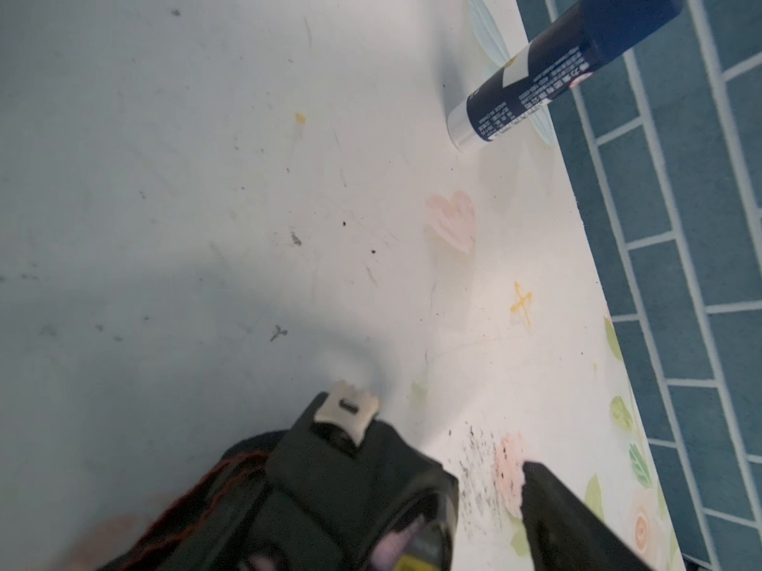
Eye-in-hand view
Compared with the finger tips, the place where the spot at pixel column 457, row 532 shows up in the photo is lower.
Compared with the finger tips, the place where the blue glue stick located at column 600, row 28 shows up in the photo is higher.
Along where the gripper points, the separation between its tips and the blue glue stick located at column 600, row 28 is 0.091 meters.
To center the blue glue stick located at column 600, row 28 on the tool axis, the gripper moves 0.079 meters right and 0.119 meters up.
